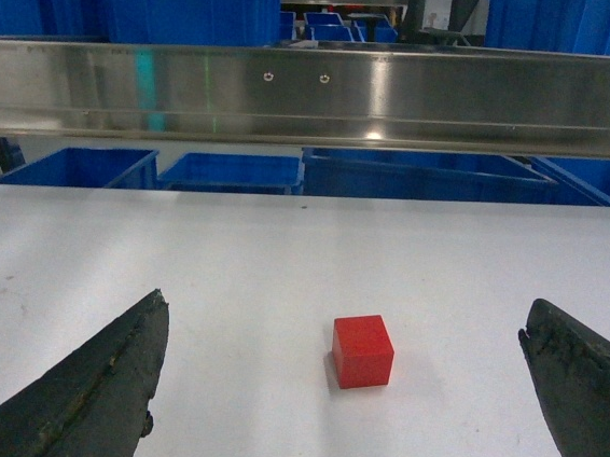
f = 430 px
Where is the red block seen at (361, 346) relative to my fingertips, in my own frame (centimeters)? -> I'd say 2.5 cm to the right, 15.8 cm down and 13.4 cm forward.
